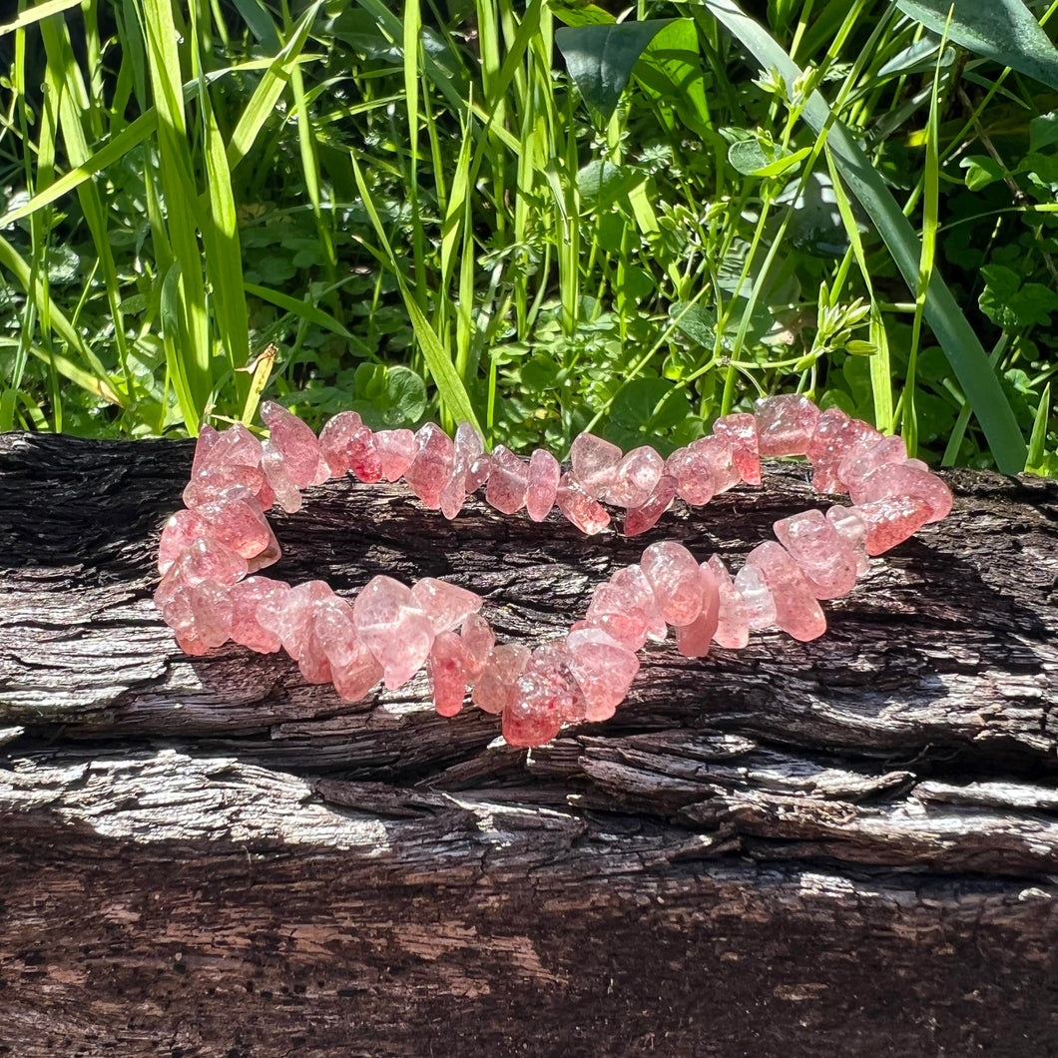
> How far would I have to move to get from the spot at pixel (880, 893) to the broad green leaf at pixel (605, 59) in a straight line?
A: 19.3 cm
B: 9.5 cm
B: 9.5 cm
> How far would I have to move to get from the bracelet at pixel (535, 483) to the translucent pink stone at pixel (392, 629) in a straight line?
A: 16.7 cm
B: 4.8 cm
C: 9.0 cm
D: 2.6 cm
D: 2.6 cm
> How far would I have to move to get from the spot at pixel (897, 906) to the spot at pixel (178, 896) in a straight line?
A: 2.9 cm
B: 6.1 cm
B: 6.1 cm
